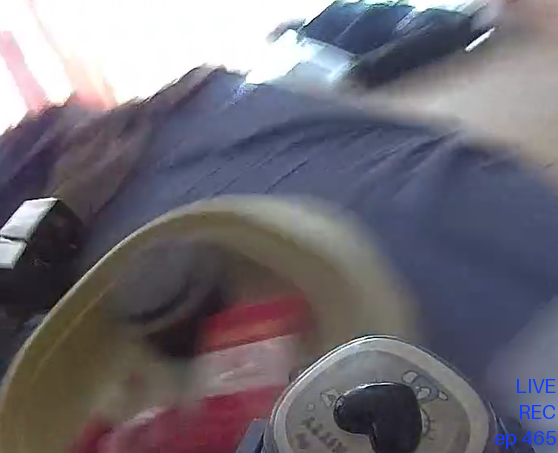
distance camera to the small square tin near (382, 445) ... 9.3cm
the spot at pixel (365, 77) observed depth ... 173.5cm
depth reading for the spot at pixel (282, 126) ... 59.9cm
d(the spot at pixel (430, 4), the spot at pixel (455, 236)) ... 192.6cm
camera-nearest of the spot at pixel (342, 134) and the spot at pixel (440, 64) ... the spot at pixel (342, 134)
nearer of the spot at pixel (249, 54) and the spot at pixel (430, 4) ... the spot at pixel (430, 4)
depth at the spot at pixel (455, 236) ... 37.9cm
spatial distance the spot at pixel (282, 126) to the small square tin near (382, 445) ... 53.1cm
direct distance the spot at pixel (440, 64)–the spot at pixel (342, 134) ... 145.9cm
